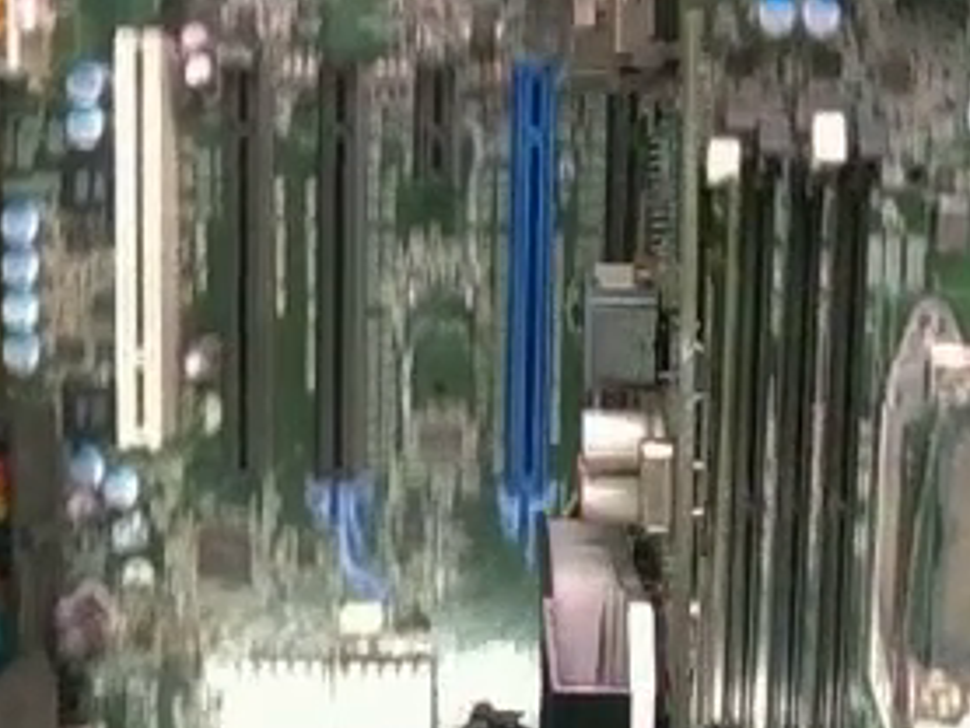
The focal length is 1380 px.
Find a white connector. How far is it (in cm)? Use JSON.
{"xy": [148, 243], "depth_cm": 28.6}
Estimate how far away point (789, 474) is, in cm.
30.2
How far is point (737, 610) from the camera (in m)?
0.30
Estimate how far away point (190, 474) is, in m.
0.30
